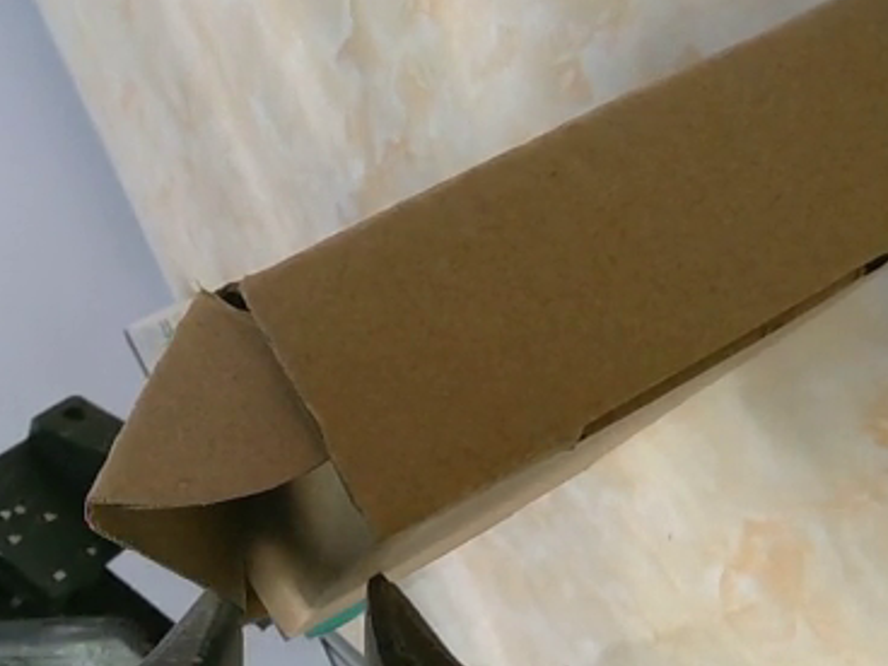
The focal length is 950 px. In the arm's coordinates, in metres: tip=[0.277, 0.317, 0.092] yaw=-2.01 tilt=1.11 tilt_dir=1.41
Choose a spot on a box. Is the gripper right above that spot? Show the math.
Box: at (351, 413)
Spot straight below the gripper: (717, 400)
Offset right in the picture ≈ 0.003 m
Offset up in the picture ≈ 0.063 m
Picture right, in the arm's axes = (cos(yaw), sin(yaw)) = (cos(-2.01), sin(-2.01)) = (-0.425, -0.905)
Picture up, in the arm's axes = (-sin(yaw), cos(yaw)) = (0.905, -0.425)
Move = offset right * picture right + offset up * picture up = 0.003 * (-0.425, -0.905) + 0.063 * (0.905, -0.425) = (0.056, -0.029) m
Target = tip + move = (0.277, 0.317) + (0.056, -0.029) = (0.333, 0.288) m
Distance to move = sqrt(0.056^2 + (-0.029)^2) = 0.063 m
Lined up (within 0.02 m)? 0.063 >= 0.02, so no
